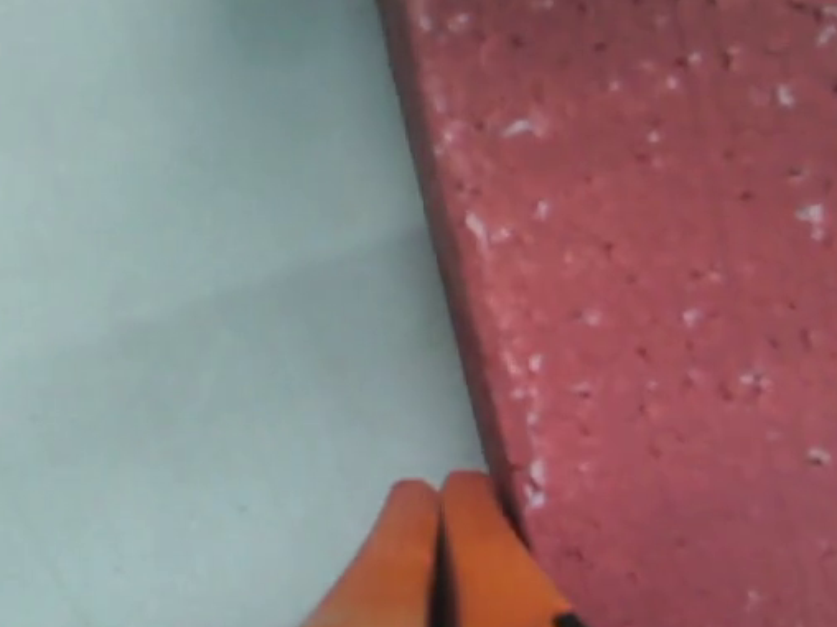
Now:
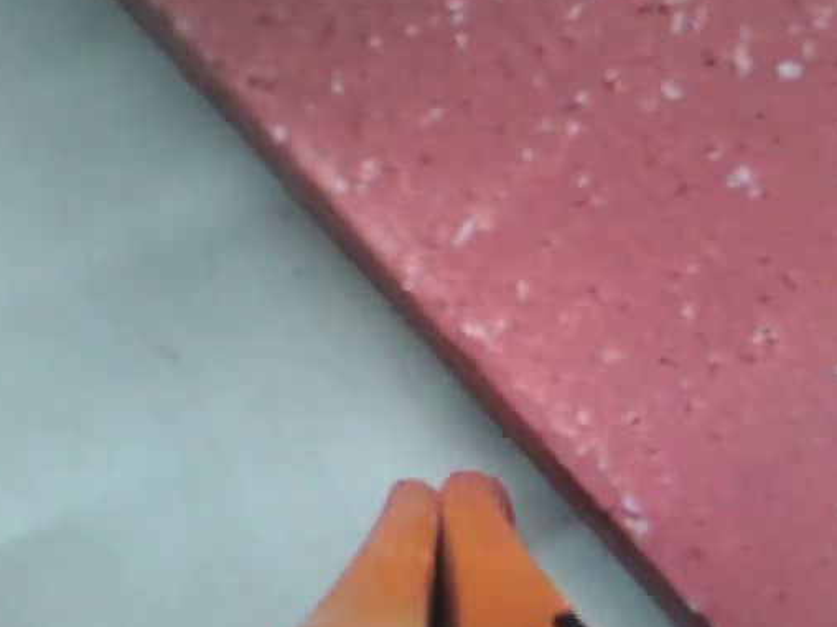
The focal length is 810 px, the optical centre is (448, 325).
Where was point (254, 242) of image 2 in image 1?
hidden
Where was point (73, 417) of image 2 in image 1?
hidden
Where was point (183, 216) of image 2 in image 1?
hidden
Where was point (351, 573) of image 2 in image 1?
on the gripper
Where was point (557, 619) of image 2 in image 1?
on the gripper
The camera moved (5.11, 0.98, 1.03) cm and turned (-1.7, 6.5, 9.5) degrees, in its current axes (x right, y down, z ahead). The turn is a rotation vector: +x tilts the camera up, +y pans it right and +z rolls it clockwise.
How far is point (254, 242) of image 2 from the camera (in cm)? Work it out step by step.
Same point in image 1: hidden, so can't triangulate
Depth by eye ≈ 14.3 cm
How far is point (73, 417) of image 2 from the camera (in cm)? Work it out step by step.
Same point in image 1: hidden, so can't triangulate
Depth by eye ≈ 13.9 cm
